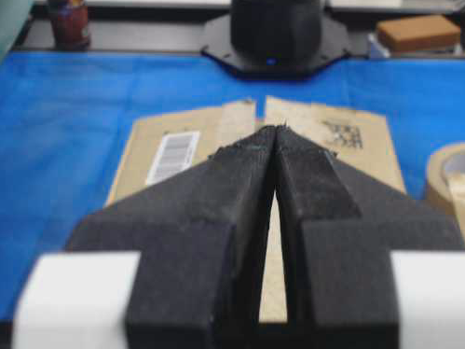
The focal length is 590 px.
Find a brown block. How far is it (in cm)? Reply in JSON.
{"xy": [416, 32], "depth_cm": 81.3}
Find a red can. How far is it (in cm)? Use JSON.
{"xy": [66, 5], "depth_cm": 80.8}
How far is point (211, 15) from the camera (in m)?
0.900
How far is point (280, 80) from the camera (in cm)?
73.5
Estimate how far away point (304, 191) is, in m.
0.091
